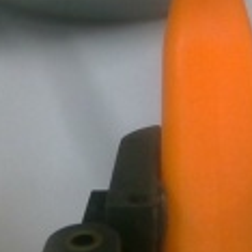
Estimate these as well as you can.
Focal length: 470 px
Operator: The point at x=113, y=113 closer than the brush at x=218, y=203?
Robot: no
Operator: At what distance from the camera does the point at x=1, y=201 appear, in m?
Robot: The depth is 0.198 m.
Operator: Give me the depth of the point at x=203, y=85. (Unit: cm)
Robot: 8.2 cm.
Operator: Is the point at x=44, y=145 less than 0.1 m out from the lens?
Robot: no
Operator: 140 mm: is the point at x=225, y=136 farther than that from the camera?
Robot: no
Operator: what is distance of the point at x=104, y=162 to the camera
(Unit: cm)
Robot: The point at x=104, y=162 sits about 20.6 cm away.
